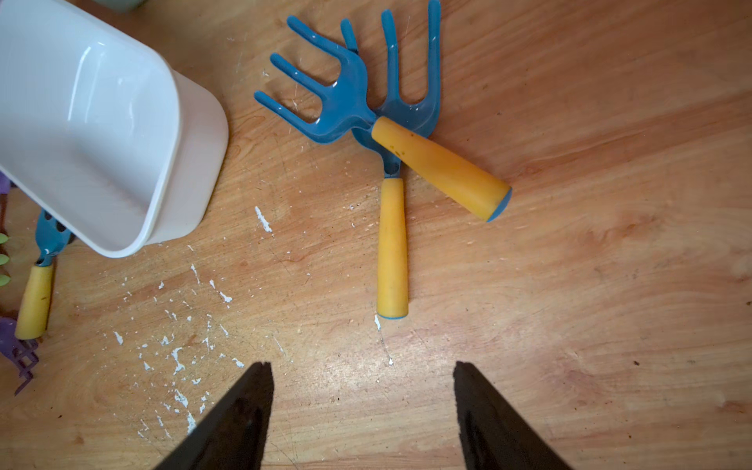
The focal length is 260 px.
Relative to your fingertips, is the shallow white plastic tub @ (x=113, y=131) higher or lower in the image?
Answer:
higher
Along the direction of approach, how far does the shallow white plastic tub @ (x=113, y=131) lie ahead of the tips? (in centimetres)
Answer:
25.5
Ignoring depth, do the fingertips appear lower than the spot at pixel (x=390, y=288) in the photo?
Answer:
yes
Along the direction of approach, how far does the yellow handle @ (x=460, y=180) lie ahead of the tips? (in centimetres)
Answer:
10.1
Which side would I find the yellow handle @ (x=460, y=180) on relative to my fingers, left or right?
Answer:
right
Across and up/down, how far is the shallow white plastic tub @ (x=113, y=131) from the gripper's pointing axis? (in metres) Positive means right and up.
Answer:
(-0.298, 0.047)
